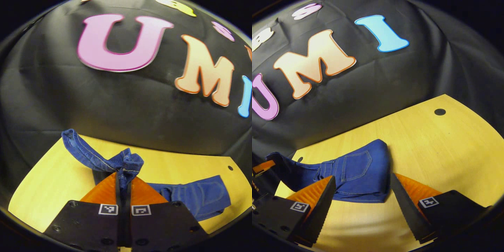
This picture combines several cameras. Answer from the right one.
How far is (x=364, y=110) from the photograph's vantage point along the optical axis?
591mm

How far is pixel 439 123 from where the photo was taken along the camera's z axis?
436 millimetres

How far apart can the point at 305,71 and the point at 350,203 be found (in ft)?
2.210

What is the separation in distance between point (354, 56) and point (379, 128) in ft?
1.399

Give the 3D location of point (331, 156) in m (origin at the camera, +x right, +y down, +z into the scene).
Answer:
(-0.228, 0.174, 0.513)

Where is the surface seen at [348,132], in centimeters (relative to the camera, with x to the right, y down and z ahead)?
(-16.9, 4.3, 63.7)

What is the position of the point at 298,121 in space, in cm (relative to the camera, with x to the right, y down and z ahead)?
(-46.5, -3.3, 54.3)

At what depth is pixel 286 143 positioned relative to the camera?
23.64 inches

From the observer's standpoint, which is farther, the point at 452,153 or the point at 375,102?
the point at 375,102

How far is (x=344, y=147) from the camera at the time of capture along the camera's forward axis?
0.537 meters

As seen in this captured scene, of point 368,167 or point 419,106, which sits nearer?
point 368,167

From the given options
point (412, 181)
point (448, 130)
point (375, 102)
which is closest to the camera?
point (412, 181)

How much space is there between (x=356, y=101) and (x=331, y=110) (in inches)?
5.83

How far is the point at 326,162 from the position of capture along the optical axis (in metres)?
0.405

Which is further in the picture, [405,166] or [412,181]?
[405,166]

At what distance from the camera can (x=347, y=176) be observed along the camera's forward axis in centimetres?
31.9

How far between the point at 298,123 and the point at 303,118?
6.0cm

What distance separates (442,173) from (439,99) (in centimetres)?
46.3

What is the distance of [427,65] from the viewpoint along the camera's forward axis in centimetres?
49.4

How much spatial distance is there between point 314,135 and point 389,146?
1.552 feet

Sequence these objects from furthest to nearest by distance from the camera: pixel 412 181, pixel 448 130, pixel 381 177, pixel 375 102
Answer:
pixel 375 102 > pixel 448 130 > pixel 381 177 > pixel 412 181

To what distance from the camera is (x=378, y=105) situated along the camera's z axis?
0.588 metres

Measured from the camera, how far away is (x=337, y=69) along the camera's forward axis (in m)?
0.446
